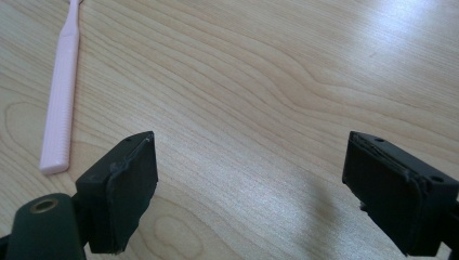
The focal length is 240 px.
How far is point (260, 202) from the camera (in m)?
0.113
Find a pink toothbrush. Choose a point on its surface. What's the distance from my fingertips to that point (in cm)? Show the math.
Where the fingertips would meet: at (247, 143), depth ≈ 11.2 cm
Pink toothbrush: at (57, 128), depth ≈ 12.8 cm
Ahead = object depth − fingertip depth = 12.8 − 11.2 = 1.6 cm
Right of the fingertips ≈ -10.2 cm
Down from the fingertips ≈ -0.7 cm
Straight-line distance = √(ahead² + right² + down²) = √(1.6² + (-10.2)² + (-0.7)²) = 10.3 cm
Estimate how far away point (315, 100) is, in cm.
14.4
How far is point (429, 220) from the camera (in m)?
0.060
